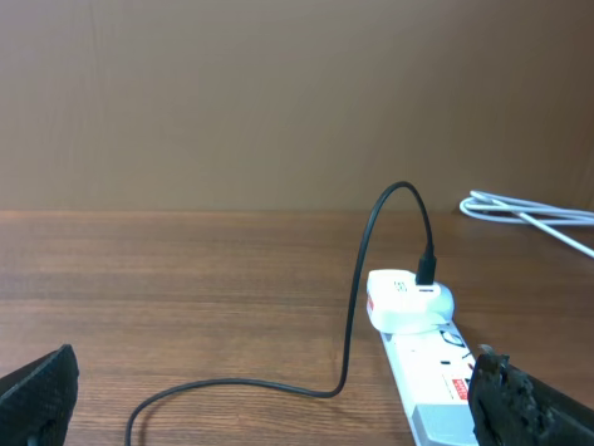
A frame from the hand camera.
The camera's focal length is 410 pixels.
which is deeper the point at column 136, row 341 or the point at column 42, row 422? the point at column 136, row 341
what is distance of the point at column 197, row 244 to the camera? about 53.7 centimeters
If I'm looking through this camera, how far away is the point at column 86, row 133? about 57.2 centimeters
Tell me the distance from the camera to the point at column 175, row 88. about 55.5 centimeters
